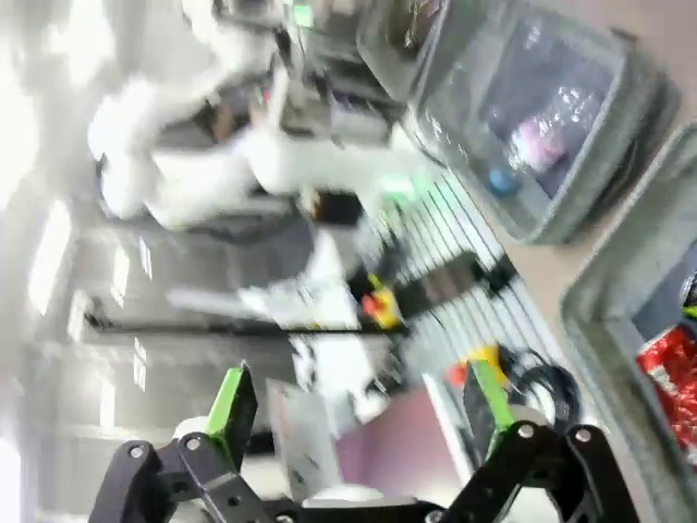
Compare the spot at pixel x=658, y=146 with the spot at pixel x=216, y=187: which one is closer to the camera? The spot at pixel x=658, y=146.
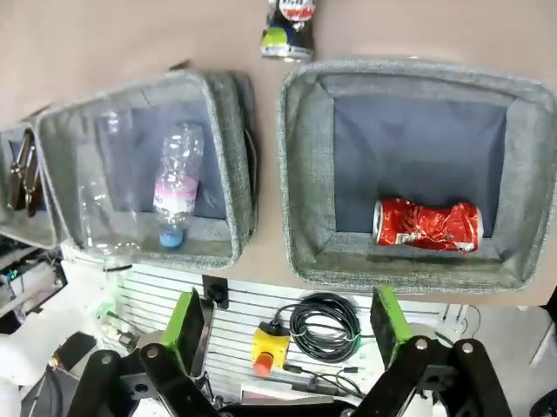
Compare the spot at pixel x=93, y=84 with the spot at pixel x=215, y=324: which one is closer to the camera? The spot at pixel x=93, y=84.
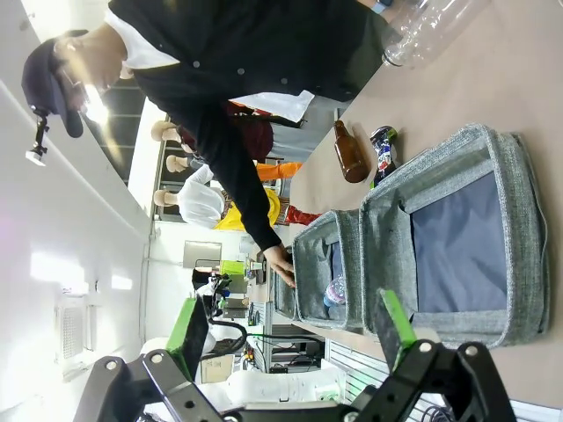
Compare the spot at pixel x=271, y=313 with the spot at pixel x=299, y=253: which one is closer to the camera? The spot at pixel x=299, y=253.
